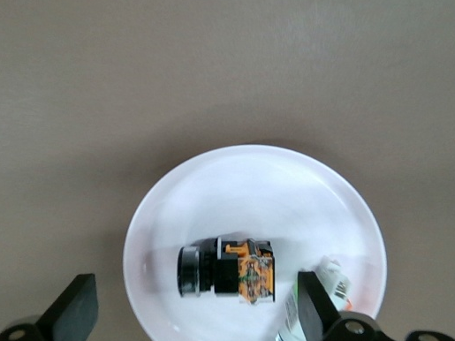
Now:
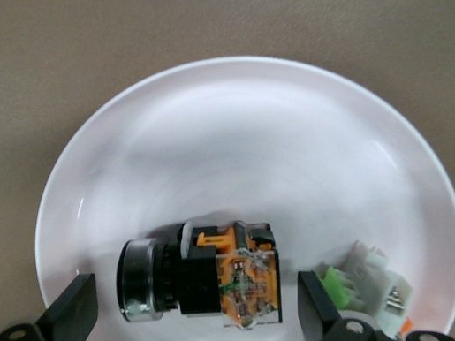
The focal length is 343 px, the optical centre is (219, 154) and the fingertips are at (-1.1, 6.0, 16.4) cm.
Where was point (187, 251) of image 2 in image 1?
[220, 254]
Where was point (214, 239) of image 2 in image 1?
[235, 249]
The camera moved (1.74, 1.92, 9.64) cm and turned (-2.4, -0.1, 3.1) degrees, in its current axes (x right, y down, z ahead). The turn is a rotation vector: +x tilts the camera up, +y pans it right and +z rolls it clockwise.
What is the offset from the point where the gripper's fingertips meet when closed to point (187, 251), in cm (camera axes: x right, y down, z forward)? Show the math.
Same point in image 1: (220, 254)
Lens distortion: small
With the camera's turn undone = (220, 254) rotated by (2.4, 0.1, -3.1) degrees = (226, 238)
Disparity in x = 226 - 187 = 39 px
Pixels from centre = 226 - 219 = 7 px
Depth = (focal length * move right - pixels from centre * move ahead) / disparity = (343 * 1.74 - 7 * 9.64) / 39 = (596.82 - 67.48) / 39 = 529.34 / 39 = 13.6 cm
Right of the camera = (x - centre x) * depth / focal length = (187 - 219) * 13.6 / 343 = -1.3 cm
Down from the camera = (y - centre y) * depth / focal length = (251 - 154) * 13.6 / 343 = 3.8 cm
From the fingertips = (right, down, depth) - fingertips = (-1.3, 3.8, 13.6) - (-1.1, 6.0, 16.4) = (-0.2, -2.2, -2.8) cm
Would the fingertips close on that exact spot? no
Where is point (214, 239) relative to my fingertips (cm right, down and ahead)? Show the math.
Same point in image 1: (235, 249)
Lens distortion: small
With the camera's turn undone = (235, 249) rotated by (2.4, 0.1, -3.1) degrees = (240, 233)
Disparity in x = 240 - 214 = 26 px
Pixels from centre = 240 - 219 = 21 px
Depth = (focal length * move right - pixels from centre * move ahead) / disparity = (343 * 1.74 - 21 * 9.64) / 26 = (596.82 - 202.44) / 26 = 394.38 / 26 = 15.2 cm
Right of the camera = (x - centre x) * depth / focal length = (214 - 219) * 15.2 / 343 = -0.2 cm
Down from the camera = (y - centre y) * depth / focal length = (239 - 154) * 15.2 / 343 = 3.8 cm
From the fingertips = (right, down, depth) - fingertips = (-0.2, 3.8, 15.2) - (-1.1, 6.0, 16.4) = (0.9, -2.2, -1.2) cm
Would the fingertips close on that exact spot? no
